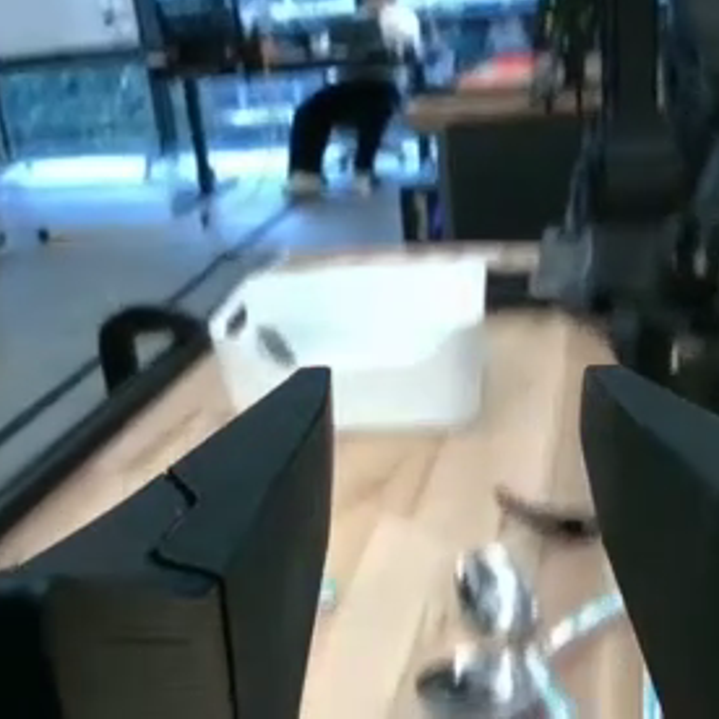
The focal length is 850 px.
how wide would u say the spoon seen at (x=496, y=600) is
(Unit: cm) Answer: Approx. 3.3 centimetres.
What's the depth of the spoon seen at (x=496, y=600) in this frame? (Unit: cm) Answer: Approx. 40.3 centimetres.
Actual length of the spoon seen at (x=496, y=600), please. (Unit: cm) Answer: Approx. 4.9 centimetres.
